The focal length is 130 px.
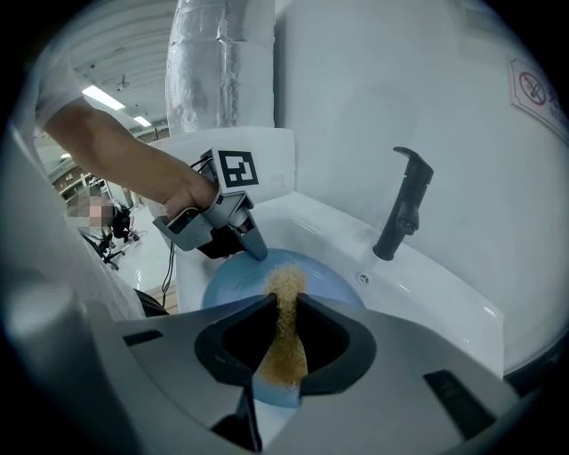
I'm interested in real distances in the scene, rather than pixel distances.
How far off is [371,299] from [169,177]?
363mm

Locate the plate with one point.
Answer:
(329, 285)

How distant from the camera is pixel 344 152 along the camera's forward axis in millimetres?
325

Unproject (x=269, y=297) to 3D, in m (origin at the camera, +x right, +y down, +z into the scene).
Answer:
(-0.014, 0.055, 0.099)

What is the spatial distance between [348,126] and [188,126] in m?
0.451

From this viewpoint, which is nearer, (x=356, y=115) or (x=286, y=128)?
(x=356, y=115)

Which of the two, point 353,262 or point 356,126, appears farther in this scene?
point 356,126

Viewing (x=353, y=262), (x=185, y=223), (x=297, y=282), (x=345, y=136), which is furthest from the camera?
(x=345, y=136)

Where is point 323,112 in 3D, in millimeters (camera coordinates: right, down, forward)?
(106, -343, 318)

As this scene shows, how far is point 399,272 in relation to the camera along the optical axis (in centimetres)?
19.7

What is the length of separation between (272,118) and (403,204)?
494mm

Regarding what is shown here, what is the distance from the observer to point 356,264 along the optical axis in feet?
0.770

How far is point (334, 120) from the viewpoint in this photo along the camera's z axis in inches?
12.00

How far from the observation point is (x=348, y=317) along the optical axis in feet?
0.208

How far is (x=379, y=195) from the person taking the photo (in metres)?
0.290

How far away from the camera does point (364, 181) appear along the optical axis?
1.023ft

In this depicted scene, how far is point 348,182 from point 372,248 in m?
0.197

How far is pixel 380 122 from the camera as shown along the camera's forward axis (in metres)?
0.223
